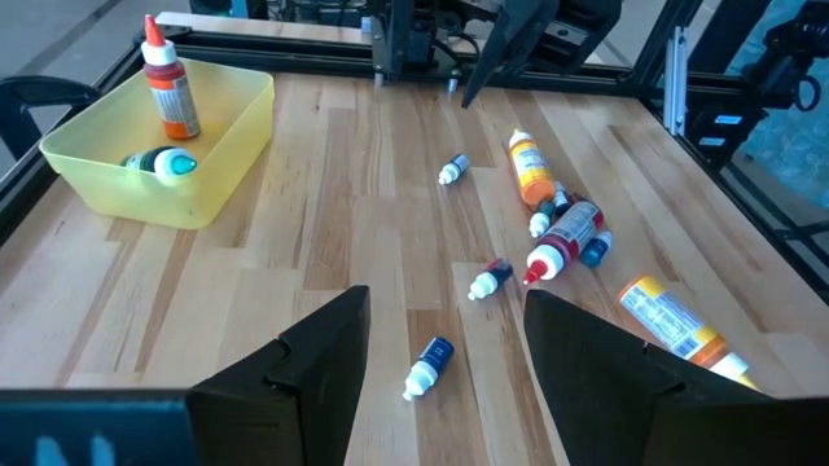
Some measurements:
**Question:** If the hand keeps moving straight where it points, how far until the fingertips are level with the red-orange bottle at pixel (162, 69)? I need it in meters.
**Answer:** ~0.321m.

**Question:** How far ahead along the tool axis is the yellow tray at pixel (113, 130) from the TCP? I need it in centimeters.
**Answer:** ~29.8cm.

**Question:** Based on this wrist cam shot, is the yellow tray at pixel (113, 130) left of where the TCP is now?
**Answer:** Yes.

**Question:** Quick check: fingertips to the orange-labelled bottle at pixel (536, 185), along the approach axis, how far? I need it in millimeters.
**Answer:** ~332mm.

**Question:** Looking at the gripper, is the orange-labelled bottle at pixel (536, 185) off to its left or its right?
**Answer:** Right.

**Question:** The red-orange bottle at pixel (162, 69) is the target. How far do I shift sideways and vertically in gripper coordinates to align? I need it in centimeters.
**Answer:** Left by 24.9cm, then up by 7.0cm.

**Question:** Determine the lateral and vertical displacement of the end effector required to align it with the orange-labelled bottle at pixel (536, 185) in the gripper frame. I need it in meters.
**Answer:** Right by 0.113m, then down by 0.044m.

